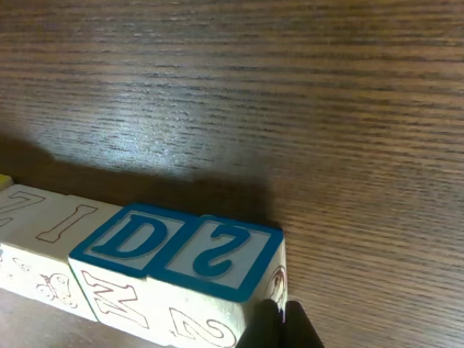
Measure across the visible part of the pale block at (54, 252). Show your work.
True span ≈ 3.8 cm
Opposite edges: (43, 300), (68, 196)
Span in pixels = sqrt((68 - 43)^2 + (300 - 196)^2) = 107 px
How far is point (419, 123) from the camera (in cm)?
7.7
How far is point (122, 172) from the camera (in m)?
0.122
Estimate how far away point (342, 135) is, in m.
0.085
